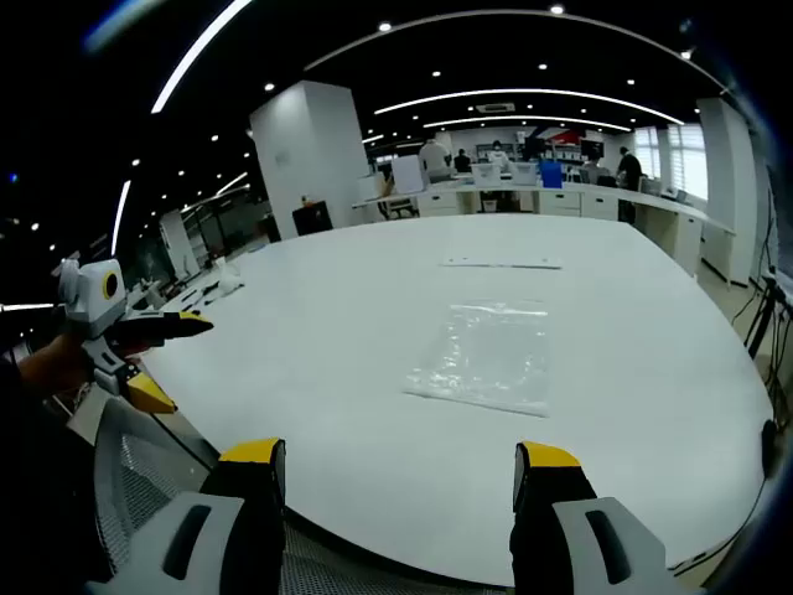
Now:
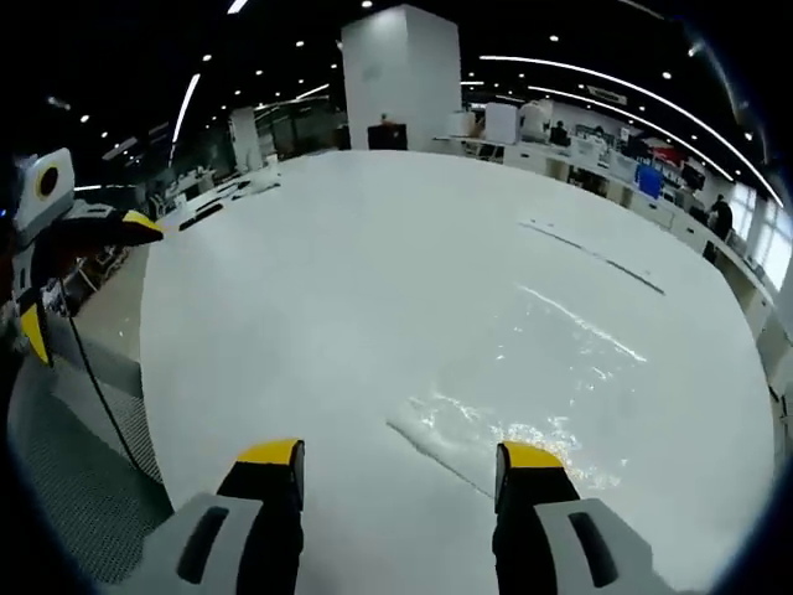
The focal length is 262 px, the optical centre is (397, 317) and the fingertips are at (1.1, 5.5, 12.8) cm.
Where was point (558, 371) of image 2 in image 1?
[488, 351]
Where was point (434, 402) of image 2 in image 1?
[410, 385]
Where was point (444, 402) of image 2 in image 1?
[416, 383]
